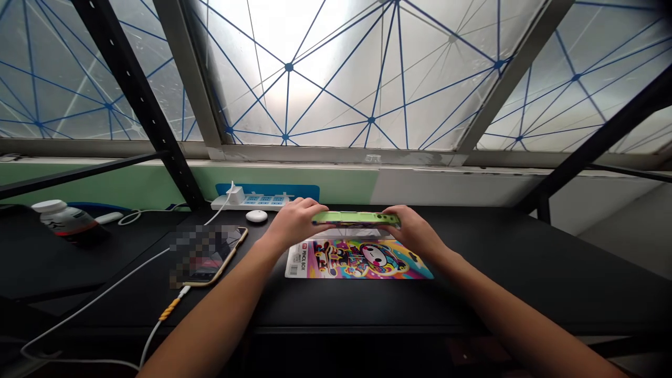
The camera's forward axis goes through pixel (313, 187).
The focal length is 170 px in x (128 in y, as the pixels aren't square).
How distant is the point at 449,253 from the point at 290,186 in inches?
17.85

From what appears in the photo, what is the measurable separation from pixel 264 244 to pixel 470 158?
79.6 cm

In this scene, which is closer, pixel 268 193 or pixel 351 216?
pixel 351 216

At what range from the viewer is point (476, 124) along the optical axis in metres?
0.51

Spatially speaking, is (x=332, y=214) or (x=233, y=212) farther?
(x=233, y=212)

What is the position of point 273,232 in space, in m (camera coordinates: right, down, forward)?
(-0.069, 0.103, 0.285)

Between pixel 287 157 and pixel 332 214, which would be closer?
pixel 332 214

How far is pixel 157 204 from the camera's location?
60.2 cm

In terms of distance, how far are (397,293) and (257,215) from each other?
38.6 centimetres

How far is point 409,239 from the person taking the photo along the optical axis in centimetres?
30.6

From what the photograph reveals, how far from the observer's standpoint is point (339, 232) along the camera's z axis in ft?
2.39

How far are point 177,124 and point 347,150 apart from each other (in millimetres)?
565

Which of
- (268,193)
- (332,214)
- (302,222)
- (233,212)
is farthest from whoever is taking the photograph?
(268,193)

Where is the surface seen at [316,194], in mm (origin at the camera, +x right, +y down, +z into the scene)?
(9, 32, 574)

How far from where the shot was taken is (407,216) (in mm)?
316

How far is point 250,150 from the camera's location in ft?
1.80

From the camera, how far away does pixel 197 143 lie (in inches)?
22.87

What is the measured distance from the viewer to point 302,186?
1.861 ft

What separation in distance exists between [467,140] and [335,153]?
42.9 cm

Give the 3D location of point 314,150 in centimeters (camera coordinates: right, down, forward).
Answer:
(0.1, -16.7, 55.8)

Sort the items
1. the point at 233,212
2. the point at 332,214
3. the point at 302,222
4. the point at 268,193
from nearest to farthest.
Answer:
1. the point at 302,222
2. the point at 332,214
3. the point at 233,212
4. the point at 268,193

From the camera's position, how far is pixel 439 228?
0.64m

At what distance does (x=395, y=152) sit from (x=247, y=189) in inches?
21.21
